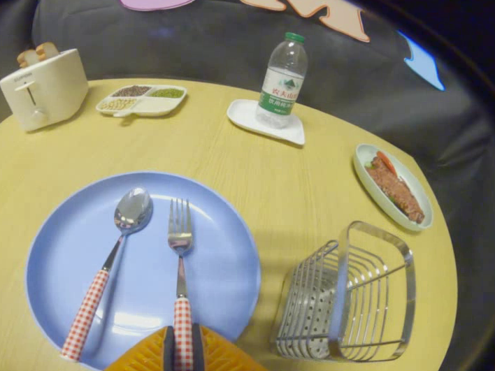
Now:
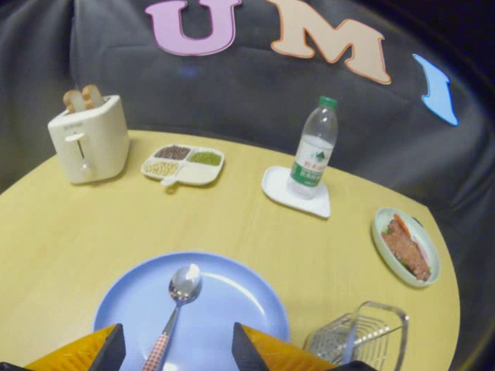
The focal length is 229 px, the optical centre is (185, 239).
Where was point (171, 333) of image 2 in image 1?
[115, 270]
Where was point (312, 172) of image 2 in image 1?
[282, 99]
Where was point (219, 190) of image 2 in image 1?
[179, 119]
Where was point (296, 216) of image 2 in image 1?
[265, 143]
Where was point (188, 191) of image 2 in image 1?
[145, 122]
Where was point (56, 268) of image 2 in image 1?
[5, 212]
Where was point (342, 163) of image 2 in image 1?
[317, 104]
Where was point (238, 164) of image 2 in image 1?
[202, 98]
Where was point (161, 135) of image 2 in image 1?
[122, 81]
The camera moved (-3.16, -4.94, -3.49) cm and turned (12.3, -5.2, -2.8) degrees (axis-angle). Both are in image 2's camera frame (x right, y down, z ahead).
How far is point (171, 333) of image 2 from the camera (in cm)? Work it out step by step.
In image 1: (115, 270)
Lens distortion: too large to triangulate
Estimated depth: about 23.1 cm
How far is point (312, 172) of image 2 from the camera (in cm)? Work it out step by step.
In image 1: (282, 99)
Lens distortion: too large to triangulate
Estimated depth: about 34.3 cm
